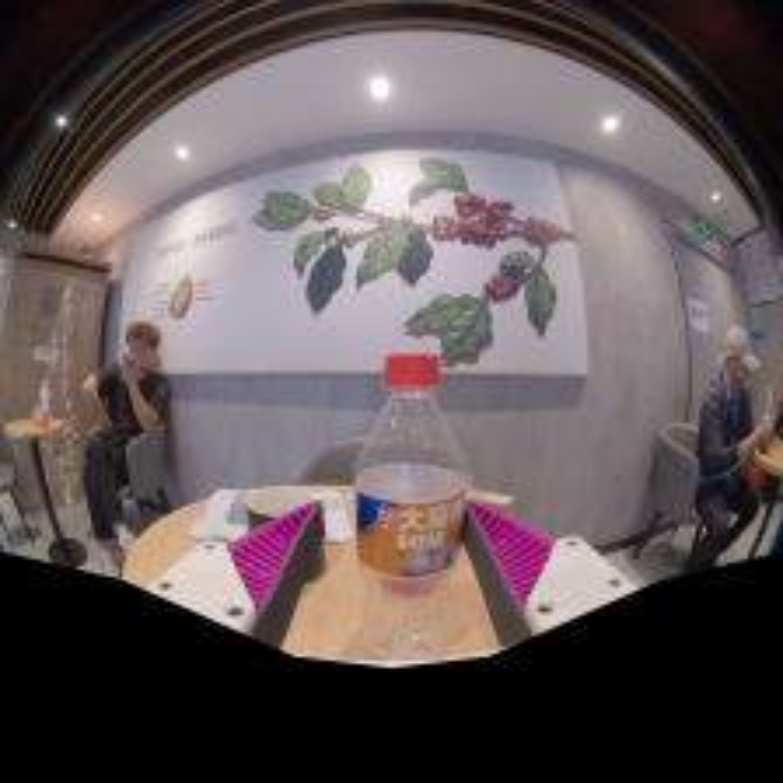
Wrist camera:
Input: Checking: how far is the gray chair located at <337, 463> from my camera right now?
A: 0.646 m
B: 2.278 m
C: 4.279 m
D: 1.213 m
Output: D
